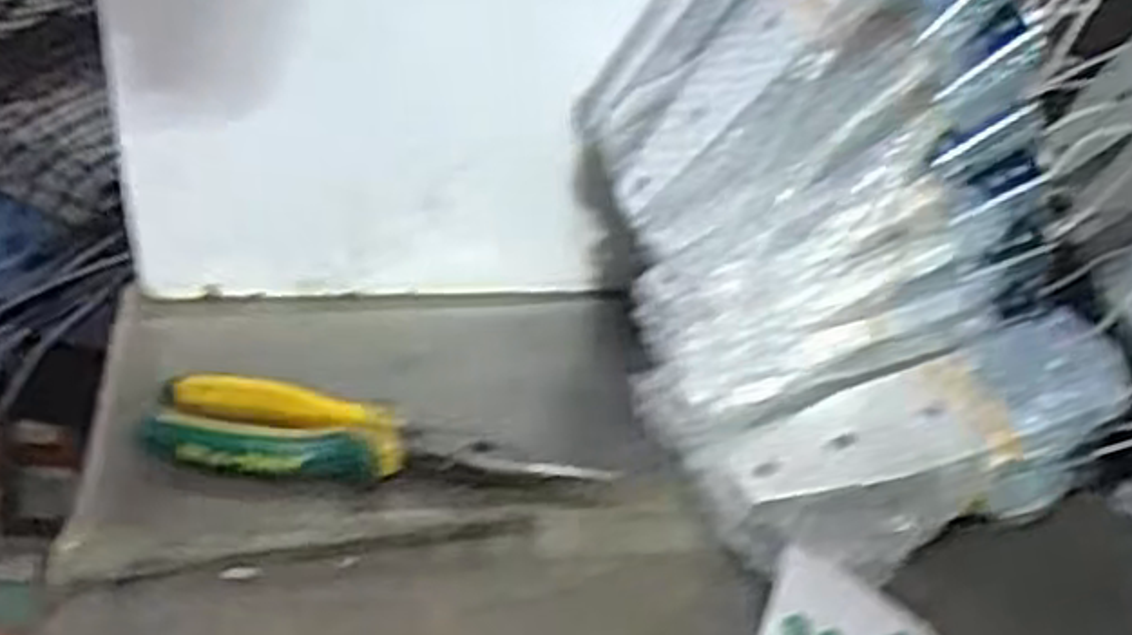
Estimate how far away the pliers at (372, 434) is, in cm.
54.8
